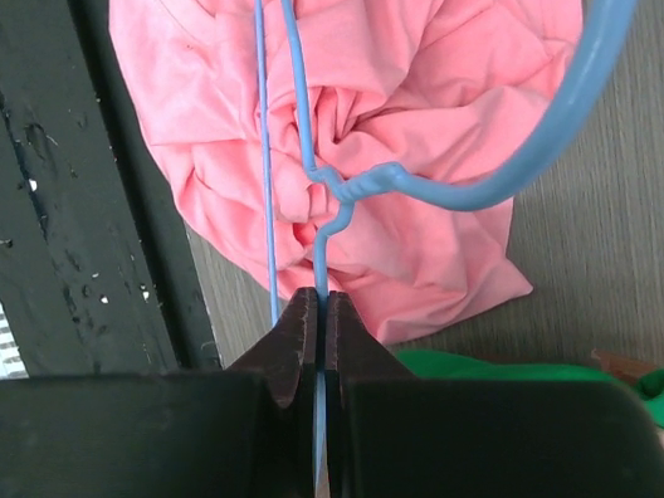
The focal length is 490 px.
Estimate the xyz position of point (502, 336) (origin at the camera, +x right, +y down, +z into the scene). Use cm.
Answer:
(11.6, 6.0, 33.6)

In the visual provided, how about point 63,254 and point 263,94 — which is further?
point 63,254

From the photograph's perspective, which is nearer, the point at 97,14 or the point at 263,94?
the point at 263,94

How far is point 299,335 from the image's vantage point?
10.3cm

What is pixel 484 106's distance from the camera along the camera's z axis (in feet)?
0.833

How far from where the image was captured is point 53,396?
3.4cm

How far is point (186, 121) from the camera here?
0.262 meters

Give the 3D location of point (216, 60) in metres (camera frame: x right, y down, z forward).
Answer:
(-0.059, -0.097, 0.251)

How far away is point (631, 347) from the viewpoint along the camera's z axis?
0.337m

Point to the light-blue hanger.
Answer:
(351,184)

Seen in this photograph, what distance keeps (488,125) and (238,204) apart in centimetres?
14.5

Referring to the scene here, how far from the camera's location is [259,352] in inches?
3.67

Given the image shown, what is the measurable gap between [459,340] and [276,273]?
0.136 metres

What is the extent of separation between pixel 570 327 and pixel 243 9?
289 millimetres

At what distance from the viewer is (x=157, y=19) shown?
0.895ft

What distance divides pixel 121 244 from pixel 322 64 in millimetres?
183

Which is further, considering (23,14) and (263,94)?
(23,14)

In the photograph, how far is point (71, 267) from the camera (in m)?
0.327
